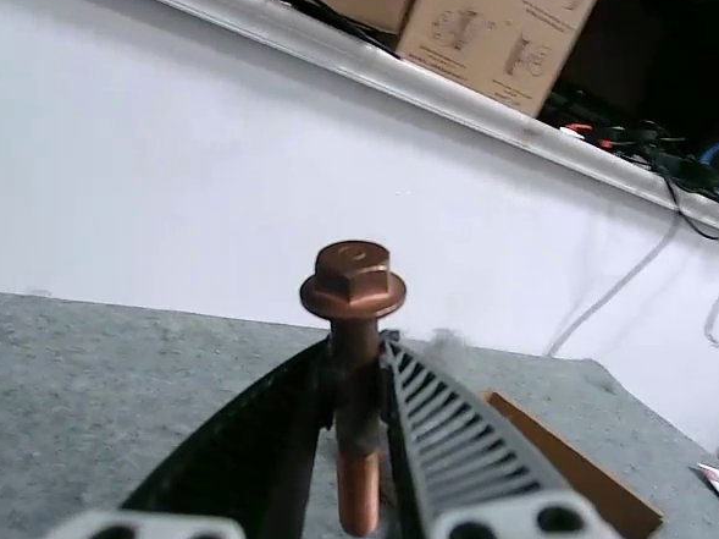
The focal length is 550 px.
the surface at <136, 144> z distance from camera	409mm
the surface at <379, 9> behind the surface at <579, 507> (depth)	360mm
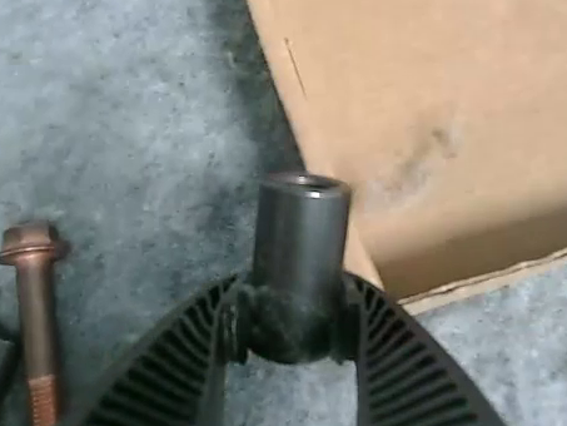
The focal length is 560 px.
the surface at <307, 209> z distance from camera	109mm
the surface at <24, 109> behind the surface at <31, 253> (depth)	29mm
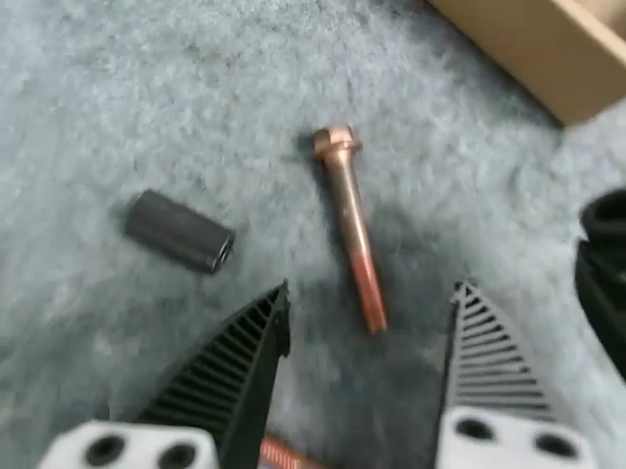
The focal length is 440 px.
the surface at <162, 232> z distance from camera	153mm
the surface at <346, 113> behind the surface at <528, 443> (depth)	107mm
